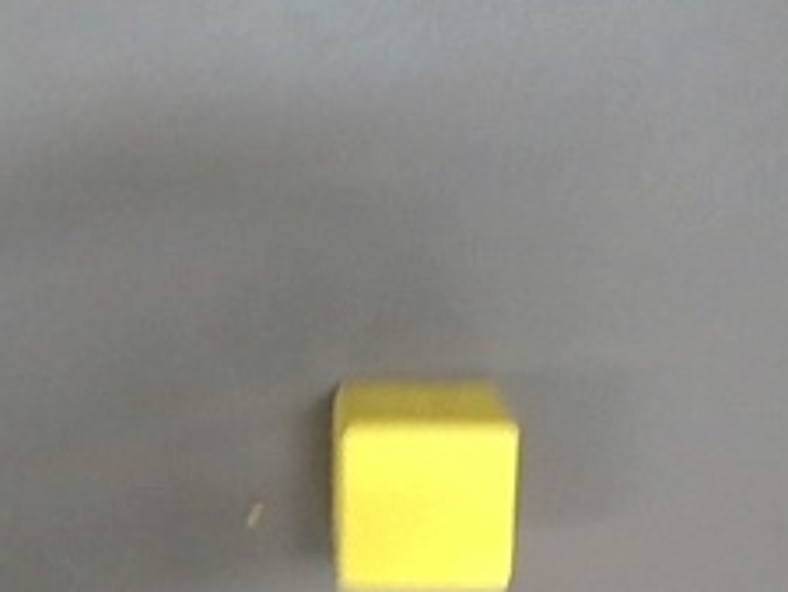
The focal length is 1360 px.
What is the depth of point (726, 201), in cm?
41.8
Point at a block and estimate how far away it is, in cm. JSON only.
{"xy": [429, 488], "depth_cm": 38.9}
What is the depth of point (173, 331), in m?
0.418
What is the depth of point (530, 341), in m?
0.427
